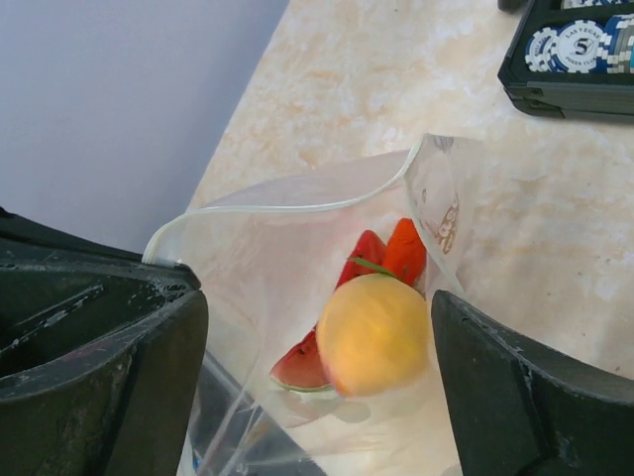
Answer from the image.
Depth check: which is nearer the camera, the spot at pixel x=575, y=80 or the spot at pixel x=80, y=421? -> spot at pixel x=80, y=421
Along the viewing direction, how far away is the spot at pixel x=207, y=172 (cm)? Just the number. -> 65.7
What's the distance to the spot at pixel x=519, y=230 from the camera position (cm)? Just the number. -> 33.8
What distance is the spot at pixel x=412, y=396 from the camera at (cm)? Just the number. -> 35.1
